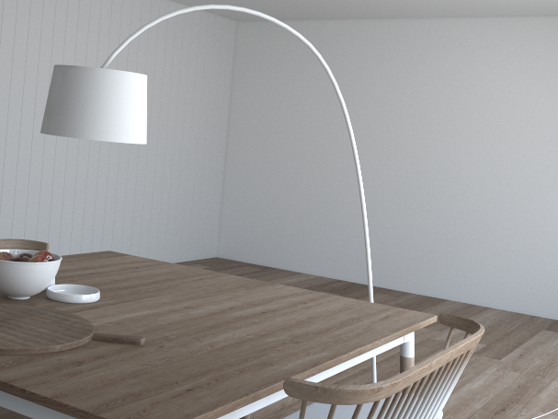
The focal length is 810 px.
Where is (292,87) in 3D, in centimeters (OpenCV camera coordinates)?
(15, -140, 929)

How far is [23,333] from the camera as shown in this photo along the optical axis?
2537mm

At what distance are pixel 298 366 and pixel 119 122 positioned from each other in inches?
48.5

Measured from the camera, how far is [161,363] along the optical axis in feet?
8.08

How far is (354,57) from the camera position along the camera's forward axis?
893cm

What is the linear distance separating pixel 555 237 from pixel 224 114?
3833 mm

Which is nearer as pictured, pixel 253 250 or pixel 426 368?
pixel 426 368

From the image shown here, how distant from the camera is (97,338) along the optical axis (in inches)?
104

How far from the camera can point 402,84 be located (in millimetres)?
8690

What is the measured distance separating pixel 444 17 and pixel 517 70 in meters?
0.91

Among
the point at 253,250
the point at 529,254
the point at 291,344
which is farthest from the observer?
the point at 253,250

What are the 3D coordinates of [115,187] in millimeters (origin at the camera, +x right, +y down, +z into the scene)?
(-1629, -215, 7997)

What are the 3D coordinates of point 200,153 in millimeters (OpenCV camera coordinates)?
(-895, -642, 9279)

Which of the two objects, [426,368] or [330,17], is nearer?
[426,368]

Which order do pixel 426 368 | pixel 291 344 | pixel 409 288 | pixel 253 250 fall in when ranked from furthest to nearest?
pixel 253 250 > pixel 409 288 > pixel 291 344 > pixel 426 368

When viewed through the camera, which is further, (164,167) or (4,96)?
(164,167)

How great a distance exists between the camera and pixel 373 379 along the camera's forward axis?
397 centimetres

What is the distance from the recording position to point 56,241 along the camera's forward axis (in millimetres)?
7352

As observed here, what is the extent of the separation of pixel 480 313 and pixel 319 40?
337 cm

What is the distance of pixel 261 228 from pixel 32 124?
3.42 metres

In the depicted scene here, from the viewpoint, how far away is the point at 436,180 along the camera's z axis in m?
8.56

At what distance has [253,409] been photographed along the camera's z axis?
244 cm

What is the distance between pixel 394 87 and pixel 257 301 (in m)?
5.59
